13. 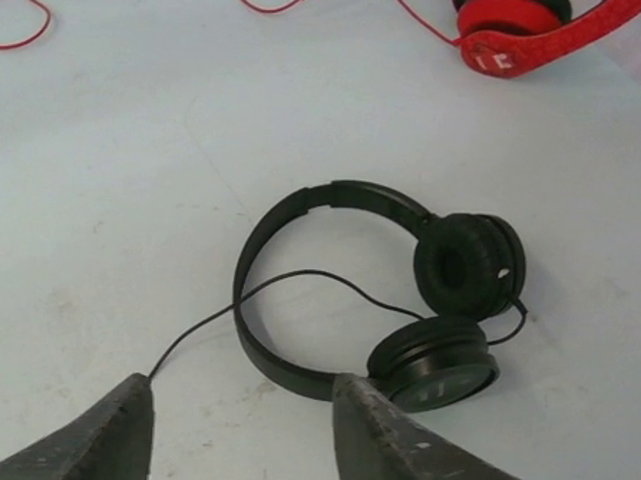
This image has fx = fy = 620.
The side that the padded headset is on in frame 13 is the right.
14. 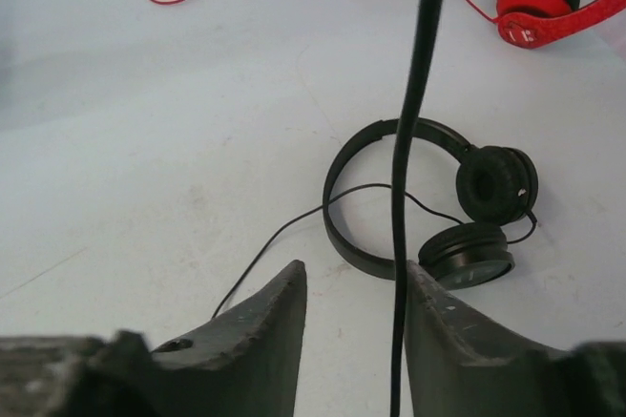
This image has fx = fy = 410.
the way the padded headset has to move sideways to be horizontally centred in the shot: left.
